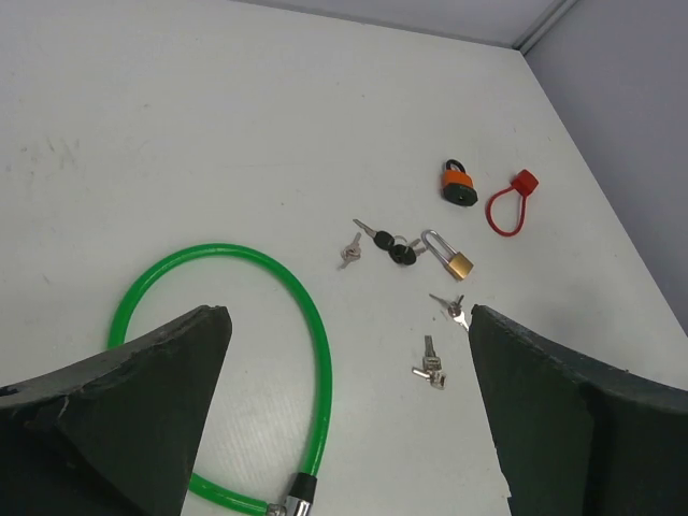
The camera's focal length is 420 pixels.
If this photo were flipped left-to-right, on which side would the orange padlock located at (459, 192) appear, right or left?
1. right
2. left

2

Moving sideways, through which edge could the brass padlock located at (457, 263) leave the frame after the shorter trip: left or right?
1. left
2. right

2

